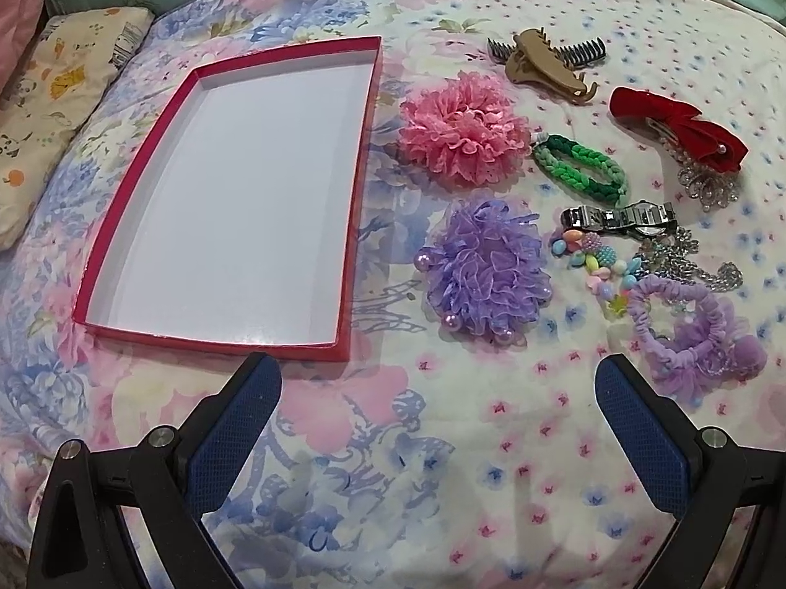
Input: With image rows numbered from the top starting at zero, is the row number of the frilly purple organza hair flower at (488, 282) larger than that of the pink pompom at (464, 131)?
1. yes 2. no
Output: 1.
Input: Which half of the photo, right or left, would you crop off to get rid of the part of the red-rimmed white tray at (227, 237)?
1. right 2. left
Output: 2.
